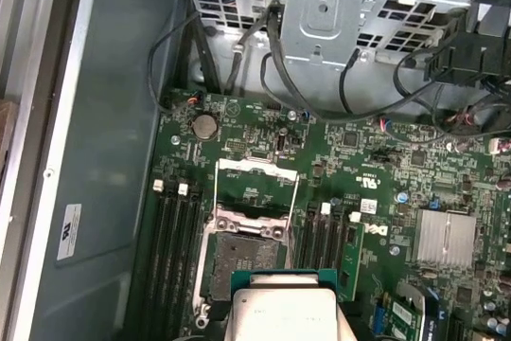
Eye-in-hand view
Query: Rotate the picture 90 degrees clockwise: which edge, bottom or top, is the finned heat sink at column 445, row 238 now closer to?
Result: bottom
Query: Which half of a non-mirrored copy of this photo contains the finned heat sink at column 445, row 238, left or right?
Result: right
